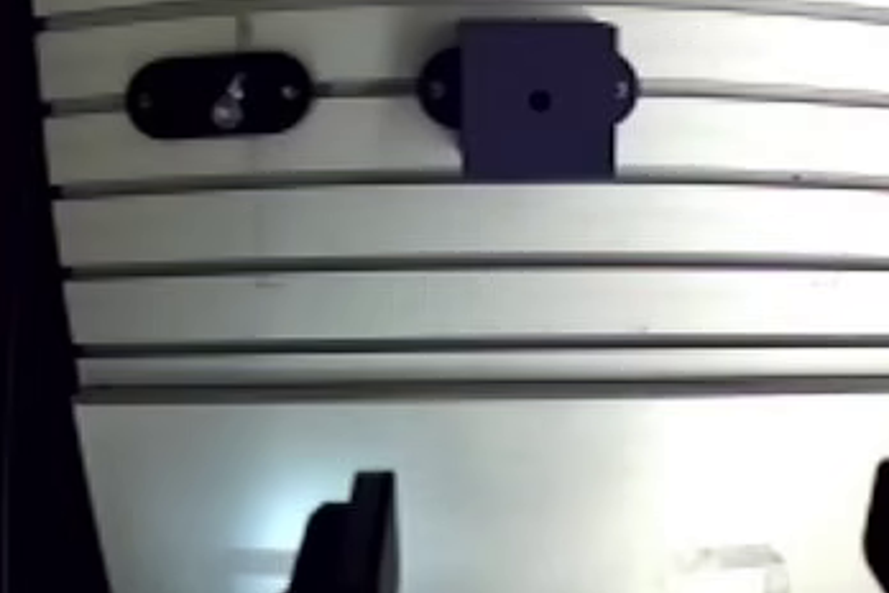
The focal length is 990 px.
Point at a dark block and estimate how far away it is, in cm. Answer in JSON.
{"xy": [578, 57], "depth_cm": 44.5}
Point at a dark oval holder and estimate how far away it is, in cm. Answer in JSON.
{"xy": [167, 100], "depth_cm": 50.0}
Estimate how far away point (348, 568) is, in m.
0.133
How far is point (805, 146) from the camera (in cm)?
53.0
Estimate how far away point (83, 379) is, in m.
0.579
